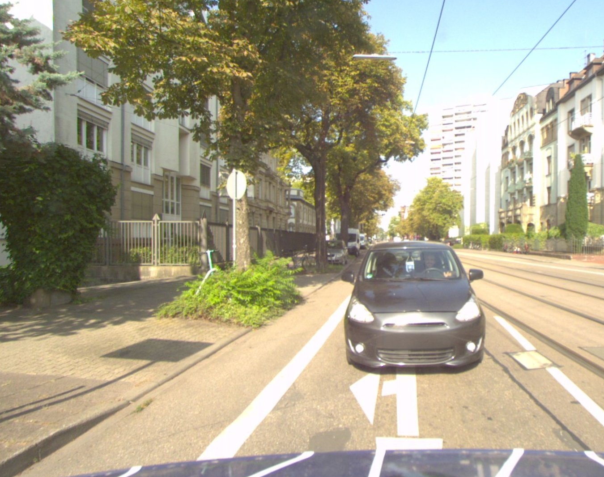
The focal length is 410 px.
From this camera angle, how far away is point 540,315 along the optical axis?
7519 mm

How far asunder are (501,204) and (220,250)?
5274cm

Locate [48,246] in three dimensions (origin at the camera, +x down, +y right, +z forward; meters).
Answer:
(0.17, -4.54, 8.68)

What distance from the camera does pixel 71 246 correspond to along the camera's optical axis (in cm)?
910

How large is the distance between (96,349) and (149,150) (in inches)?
786

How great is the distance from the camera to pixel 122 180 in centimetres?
2198

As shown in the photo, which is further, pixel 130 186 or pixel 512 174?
pixel 512 174

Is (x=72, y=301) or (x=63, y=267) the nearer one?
(x=63, y=267)

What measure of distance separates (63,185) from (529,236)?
41.6 meters

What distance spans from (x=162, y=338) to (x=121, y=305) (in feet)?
11.7

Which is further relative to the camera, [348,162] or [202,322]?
[348,162]

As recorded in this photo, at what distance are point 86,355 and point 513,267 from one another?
1988 cm

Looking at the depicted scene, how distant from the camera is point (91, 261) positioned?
994cm

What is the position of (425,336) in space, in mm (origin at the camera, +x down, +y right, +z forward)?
(1041, 1334, 4128)

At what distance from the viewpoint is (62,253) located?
896 centimetres

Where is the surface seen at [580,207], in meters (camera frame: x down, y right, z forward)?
(-2.17, 19.62, 25.34)

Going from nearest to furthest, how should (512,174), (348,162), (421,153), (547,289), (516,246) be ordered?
(547,289)
(348,162)
(421,153)
(516,246)
(512,174)

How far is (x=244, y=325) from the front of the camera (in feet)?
25.5

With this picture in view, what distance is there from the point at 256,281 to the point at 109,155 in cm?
1543

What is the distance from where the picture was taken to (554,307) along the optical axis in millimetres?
8299

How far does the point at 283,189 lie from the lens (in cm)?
5597

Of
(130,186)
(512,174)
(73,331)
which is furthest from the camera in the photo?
(512,174)

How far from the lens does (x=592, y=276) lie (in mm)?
15273
